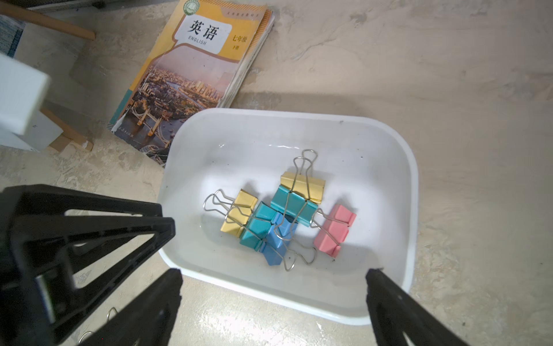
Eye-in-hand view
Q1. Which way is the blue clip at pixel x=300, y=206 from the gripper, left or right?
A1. The answer is right.

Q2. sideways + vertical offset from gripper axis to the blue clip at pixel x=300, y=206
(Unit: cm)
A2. It's 3.0 cm right and 4.6 cm down.

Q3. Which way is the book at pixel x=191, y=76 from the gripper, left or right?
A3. The answer is left.

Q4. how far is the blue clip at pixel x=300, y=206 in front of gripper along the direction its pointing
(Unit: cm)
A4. Around 12.3 cm to go.

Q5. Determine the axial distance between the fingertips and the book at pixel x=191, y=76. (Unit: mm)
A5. Estimated 268 mm.

